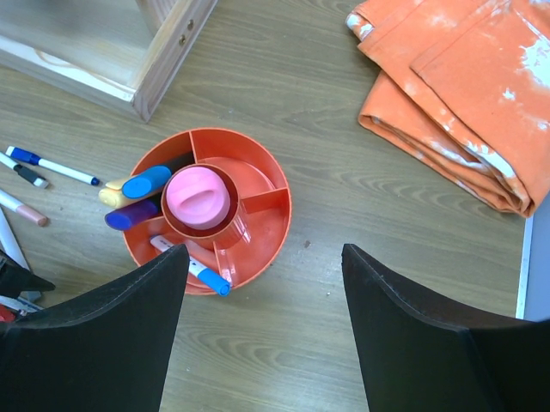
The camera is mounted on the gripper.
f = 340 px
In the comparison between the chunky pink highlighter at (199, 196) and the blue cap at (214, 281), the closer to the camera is the chunky pink highlighter.
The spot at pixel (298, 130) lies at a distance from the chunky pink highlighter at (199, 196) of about 21.7 cm.
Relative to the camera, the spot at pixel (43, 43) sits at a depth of 42.6 cm.
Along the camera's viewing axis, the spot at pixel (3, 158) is 38.9 cm out.
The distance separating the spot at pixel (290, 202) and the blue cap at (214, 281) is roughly 9.2 cm.
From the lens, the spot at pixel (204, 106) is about 41.8 cm away.
